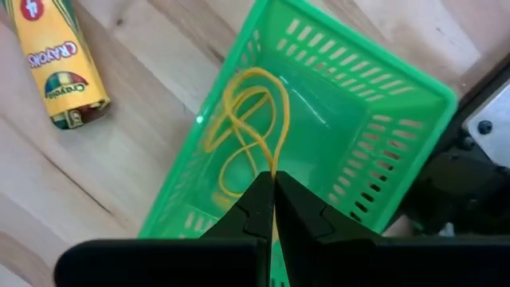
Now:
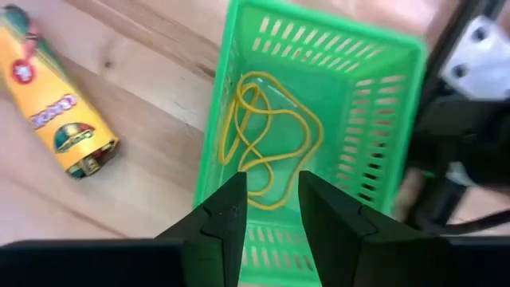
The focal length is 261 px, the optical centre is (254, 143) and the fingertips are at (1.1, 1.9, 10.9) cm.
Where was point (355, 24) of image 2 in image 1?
[387, 53]
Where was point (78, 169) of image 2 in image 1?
[62, 119]
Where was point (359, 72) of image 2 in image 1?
[380, 106]
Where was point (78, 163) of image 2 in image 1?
[63, 113]
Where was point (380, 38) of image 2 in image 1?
[410, 76]
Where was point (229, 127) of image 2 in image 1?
[226, 116]
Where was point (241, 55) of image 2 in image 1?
[262, 51]
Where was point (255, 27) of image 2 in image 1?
[283, 26]
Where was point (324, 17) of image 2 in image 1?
[357, 36]
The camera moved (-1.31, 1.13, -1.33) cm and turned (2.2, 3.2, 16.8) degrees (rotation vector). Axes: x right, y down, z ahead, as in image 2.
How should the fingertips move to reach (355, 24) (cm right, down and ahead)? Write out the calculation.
Match in image 1: (387, 53)
Lens distortion: small
With the camera's turn undone = (387, 53) rotated by (-2.2, -3.2, -16.8) degrees = (339, 35)
Parallax in x = 339 − 355 = -16 px
Pixels from centre = 339 − 254 = 85 px
Depth = (focal length × move right − pixels from centre × move ahead) / parallax = (261 × (-1.31) − 85 × (-1.33)) / (-16) = (-341.91 − (-113.05)) / (-16) = -228.86 / (-16) = 14.3 cm
Right of the camera = (x − centre x) × depth / focal length = (355 − 254) × 14.3 / 261 = 5.5 cm
Down from the camera = (y − centre y) × depth / focal length = (24 − 143) × 14.3 / 261 = -6.5 cm
From the fingertips = (right, down, depth) − fingertips = (5.5, -6.5, 14.3) − (1.1, 1.9, 10.9) = (4.4, -8.4, 3.4) cm
Between the fingers? no
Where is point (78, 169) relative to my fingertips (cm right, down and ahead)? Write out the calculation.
Match in image 1: (62, 119)
Lens distortion: small
With the camera's turn undone = (62, 119) rotated by (-2.2, -3.2, -16.8) degrees = (41, 189)
Parallax in x = 41 − 78 = -37 px
Pixels from centre = 41 − 254 = -213 px
Depth = (focal length × move right − pixels from centre × move ahead) / parallax = (261 × (-1.31) − (-213) × (-1.33)) / (-37) = (-341.91 − 283.29) / (-37) = -625.2 / (-37) = 16.9 cm
Right of the camera ≈ -11.6 cm
Down from the camera ≈ 1.7 cm
From the fingertips = (right, down, depth) − fingertips = (-11.6, 1.7, 16.9) − (1.1, 1.9, 10.9) = (-12.7, -0.2, 6.0) cm
Between the fingers? no
